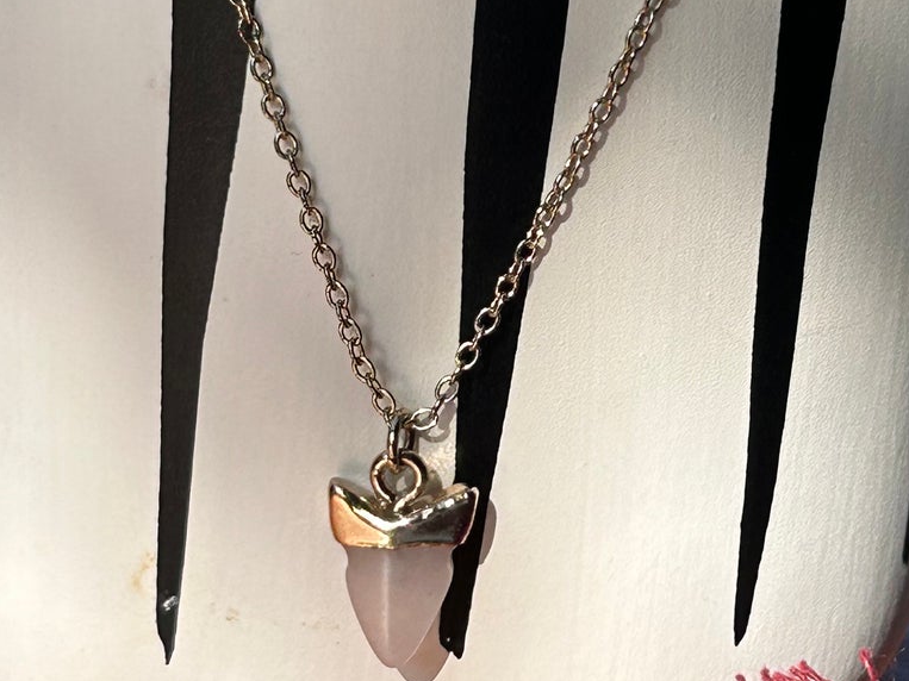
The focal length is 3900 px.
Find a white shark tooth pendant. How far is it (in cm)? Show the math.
Location: (399, 550)
Opposite edges: (391, 667), (406, 447)
Size in the image = sqrt((406 - 391)^2 + (667 - 447)^2) = 221 px
Actual size ≈ 1.8 cm
Distance from the camera = focal length * actual size / size in the image = 3900 * 1.8 / 221 = 31.8 cm
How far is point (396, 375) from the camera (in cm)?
31.8
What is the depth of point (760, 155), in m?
0.32
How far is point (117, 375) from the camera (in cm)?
32.0
